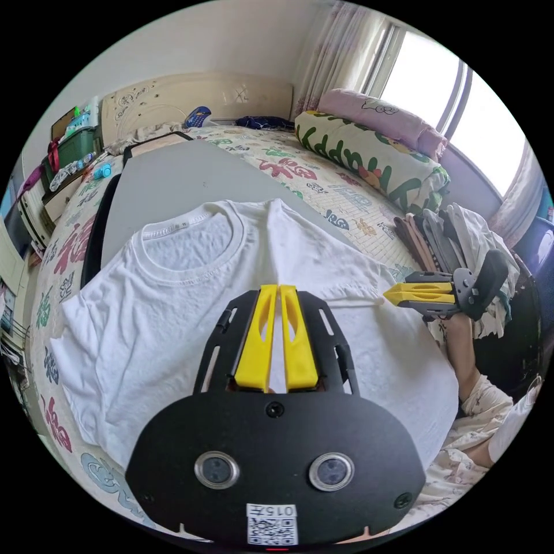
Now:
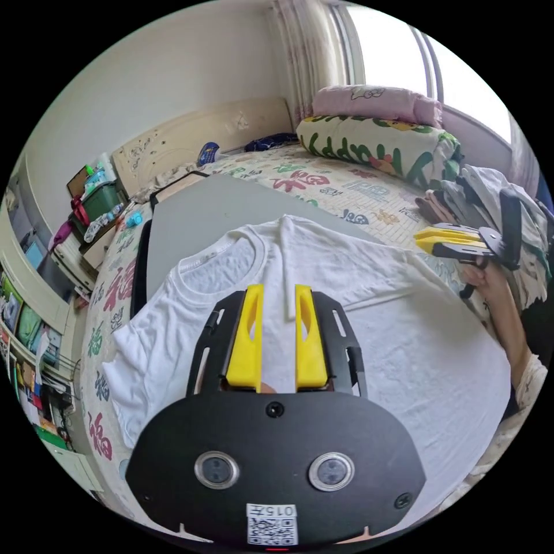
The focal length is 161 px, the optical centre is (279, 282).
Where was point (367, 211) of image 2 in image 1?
[348, 217]
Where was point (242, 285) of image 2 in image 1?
[215, 268]
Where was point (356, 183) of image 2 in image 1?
[342, 187]
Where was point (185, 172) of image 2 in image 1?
[168, 131]
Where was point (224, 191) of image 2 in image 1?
[206, 160]
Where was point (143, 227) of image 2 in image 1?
[110, 181]
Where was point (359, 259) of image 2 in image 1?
[339, 260]
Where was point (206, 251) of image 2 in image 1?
[177, 220]
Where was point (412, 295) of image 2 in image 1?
[380, 305]
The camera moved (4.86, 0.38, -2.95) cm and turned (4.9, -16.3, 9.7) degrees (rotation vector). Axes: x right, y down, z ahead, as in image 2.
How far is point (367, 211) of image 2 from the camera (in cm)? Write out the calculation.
Same point in image 1: (348, 217)
Lens distortion: too large to triangulate
Estimated depth ≈ 55.3 cm
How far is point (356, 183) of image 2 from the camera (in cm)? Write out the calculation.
Same point in image 1: (342, 187)
Lens distortion: too large to triangulate
Estimated depth ≈ 75.1 cm
